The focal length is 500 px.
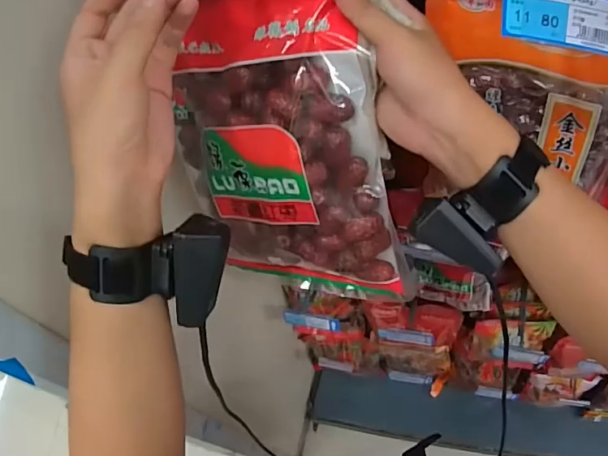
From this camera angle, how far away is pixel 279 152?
1.180ft

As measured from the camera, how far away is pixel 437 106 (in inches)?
11.92

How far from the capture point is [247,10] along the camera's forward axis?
1.101 ft

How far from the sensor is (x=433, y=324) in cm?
92.6

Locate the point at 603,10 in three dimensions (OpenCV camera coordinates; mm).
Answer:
(172, -132, 233)

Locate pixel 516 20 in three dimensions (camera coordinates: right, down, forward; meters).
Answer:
(0.123, -0.125, 0.256)

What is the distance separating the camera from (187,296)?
12.31 inches

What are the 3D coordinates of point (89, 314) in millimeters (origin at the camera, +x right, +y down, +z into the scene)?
(-134, 51, 287)

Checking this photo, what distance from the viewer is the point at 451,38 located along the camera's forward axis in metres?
0.370

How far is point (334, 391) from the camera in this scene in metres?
1.397

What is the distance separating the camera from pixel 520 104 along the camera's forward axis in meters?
0.391

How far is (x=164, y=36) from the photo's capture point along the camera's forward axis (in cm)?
30.3

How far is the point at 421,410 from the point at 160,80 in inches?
51.20
